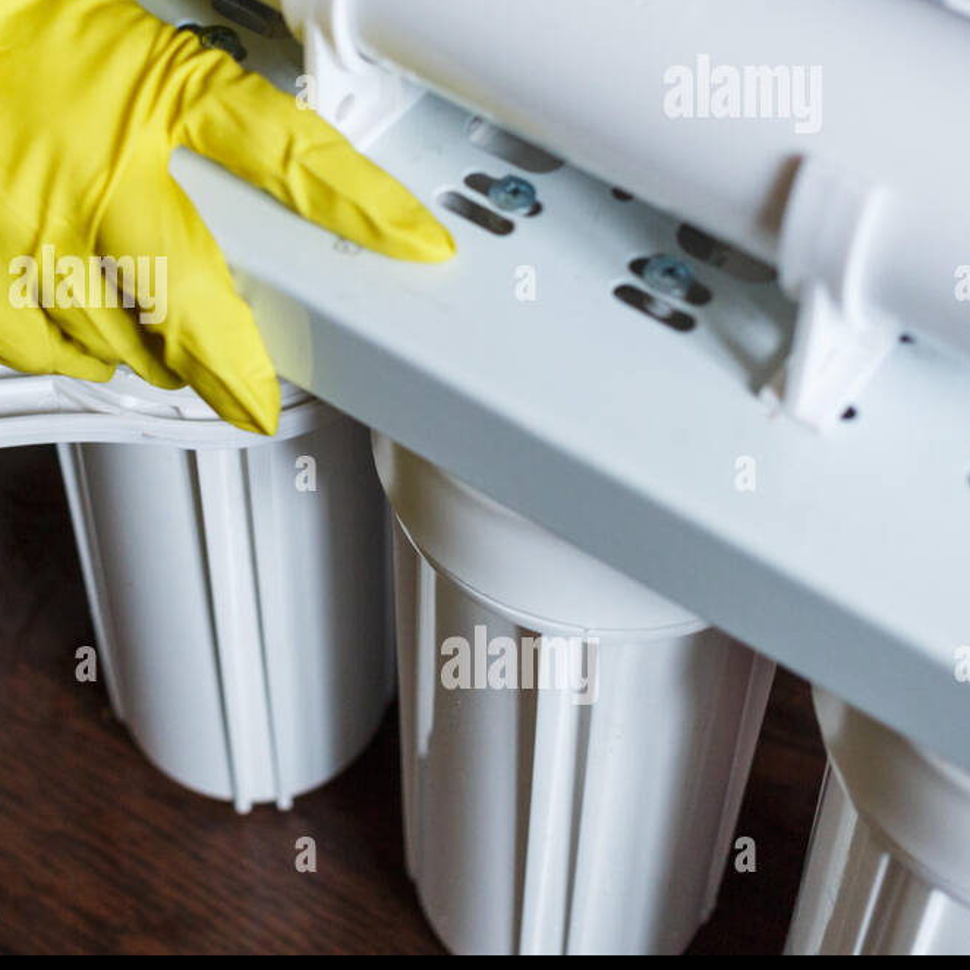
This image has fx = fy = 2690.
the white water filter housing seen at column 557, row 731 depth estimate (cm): 78
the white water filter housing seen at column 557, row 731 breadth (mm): 113
